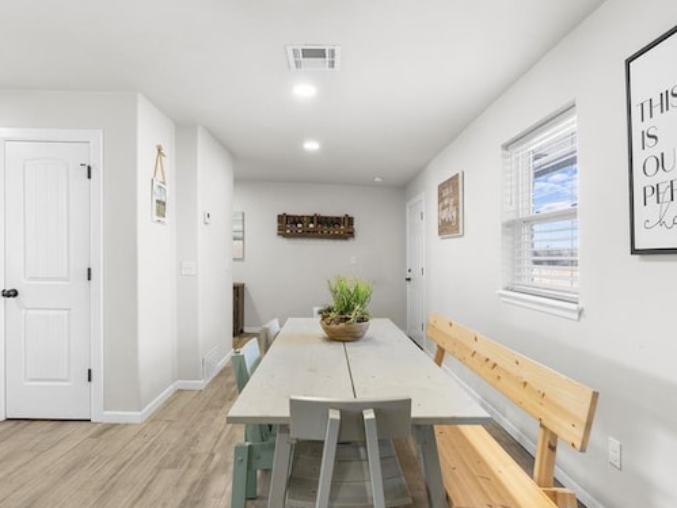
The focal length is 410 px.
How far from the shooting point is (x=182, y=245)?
144 inches

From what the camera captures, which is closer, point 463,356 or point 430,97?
point 463,356

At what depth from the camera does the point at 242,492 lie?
1634mm

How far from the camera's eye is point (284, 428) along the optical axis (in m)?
1.37

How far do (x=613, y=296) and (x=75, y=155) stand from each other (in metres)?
3.46

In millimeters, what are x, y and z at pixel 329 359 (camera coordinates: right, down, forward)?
(-44, 495, 1935)

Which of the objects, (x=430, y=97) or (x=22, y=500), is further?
(x=430, y=97)

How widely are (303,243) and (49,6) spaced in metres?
4.82

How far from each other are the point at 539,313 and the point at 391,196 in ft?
14.7

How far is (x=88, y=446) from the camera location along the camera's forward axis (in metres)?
2.62

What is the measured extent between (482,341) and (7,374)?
3.29 meters

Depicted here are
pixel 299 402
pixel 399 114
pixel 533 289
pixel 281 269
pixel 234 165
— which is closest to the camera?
pixel 299 402

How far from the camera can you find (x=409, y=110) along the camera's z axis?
10.3 feet

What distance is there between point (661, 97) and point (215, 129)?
3.31 meters

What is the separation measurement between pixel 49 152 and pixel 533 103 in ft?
10.9

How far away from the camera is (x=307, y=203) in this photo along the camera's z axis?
6.51 m

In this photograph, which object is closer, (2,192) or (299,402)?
(299,402)

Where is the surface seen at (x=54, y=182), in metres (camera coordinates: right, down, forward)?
(-2.07, -0.52, 2.96)

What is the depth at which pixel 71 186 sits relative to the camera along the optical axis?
296 centimetres

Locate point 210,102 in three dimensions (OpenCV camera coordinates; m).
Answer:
(-0.96, -1.14, 3.04)

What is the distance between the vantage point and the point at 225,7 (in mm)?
1832

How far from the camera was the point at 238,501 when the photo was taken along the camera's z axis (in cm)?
163

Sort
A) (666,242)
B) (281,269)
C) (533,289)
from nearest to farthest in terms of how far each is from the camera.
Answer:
(666,242) < (533,289) < (281,269)
